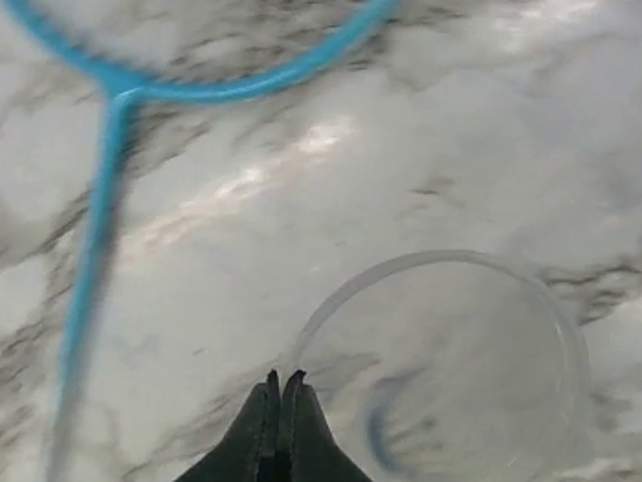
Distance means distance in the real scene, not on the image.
The straight-line distance between pixel column 173, row 118 and pixel column 281, row 314 is 3 in.
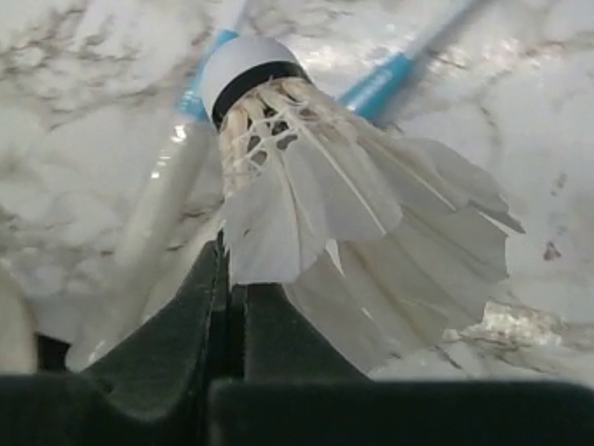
The straight-line distance between pixel column 256, row 189 and pixel column 192, row 35 is 11 in.
